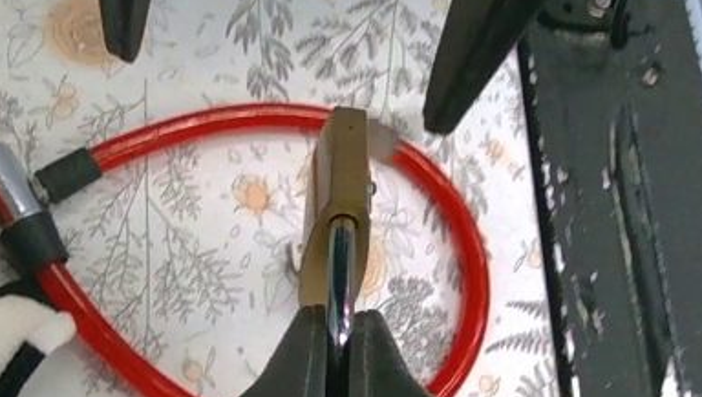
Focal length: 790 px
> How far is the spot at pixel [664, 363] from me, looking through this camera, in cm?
40.3 centimetres
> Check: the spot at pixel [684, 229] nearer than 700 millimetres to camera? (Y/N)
Y
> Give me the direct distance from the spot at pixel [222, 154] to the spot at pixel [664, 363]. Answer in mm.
250 millimetres
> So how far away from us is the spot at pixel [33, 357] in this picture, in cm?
29.7 centimetres
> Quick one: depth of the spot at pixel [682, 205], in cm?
44.3 centimetres
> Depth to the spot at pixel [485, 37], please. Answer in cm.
14.3 centimetres
